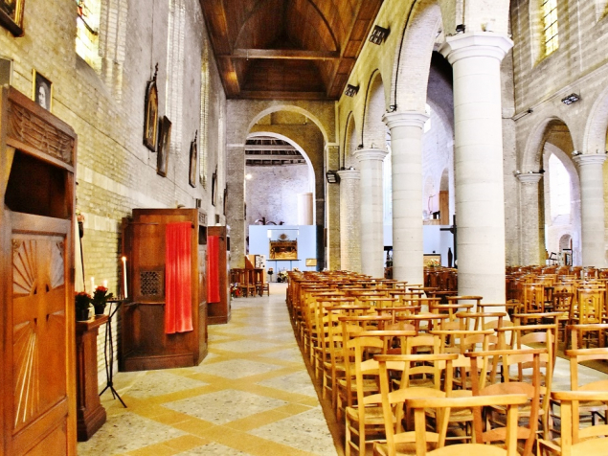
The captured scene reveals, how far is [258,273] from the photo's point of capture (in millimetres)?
16240

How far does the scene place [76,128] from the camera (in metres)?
4.62

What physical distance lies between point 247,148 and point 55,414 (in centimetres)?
2905

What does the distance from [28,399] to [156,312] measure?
381 centimetres

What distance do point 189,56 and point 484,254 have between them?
756 centimetres

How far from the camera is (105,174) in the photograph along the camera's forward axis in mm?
5504

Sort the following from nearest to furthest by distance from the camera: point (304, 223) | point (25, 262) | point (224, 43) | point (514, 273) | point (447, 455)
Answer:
point (447, 455)
point (25, 262)
point (514, 273)
point (224, 43)
point (304, 223)

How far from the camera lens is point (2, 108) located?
1945 mm

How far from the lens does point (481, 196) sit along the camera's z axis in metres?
6.57

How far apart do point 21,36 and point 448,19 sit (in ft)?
19.6

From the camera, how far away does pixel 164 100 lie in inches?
338

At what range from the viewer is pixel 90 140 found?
504 cm

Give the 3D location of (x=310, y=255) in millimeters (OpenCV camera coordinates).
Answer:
(326, 1296, 22910)

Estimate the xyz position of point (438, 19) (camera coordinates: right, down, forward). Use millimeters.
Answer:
(2923, -4539, 10407)

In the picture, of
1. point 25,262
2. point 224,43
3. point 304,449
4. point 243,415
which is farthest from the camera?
point 224,43

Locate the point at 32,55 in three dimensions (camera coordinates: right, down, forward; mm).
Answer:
(-2072, -1319, 3757)

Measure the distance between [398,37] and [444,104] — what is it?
9695 millimetres

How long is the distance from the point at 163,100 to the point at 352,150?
10860 millimetres

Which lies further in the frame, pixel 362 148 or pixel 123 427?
pixel 362 148

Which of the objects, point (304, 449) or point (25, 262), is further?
point (304, 449)

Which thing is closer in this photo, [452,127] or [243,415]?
[243,415]

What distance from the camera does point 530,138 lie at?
1589 centimetres

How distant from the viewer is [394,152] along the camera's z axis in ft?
35.4
